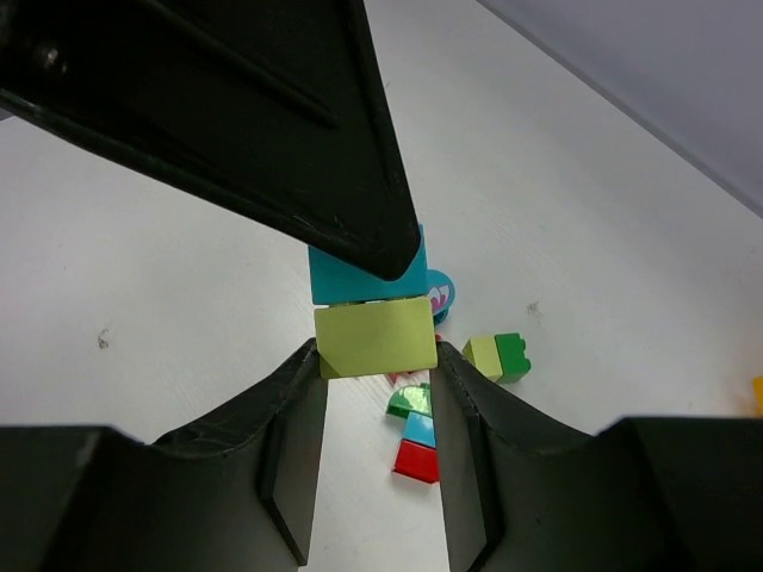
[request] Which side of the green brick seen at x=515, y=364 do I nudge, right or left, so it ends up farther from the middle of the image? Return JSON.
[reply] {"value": "left"}
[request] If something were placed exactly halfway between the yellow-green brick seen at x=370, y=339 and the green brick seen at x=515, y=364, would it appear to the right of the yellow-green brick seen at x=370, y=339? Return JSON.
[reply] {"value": "yes"}
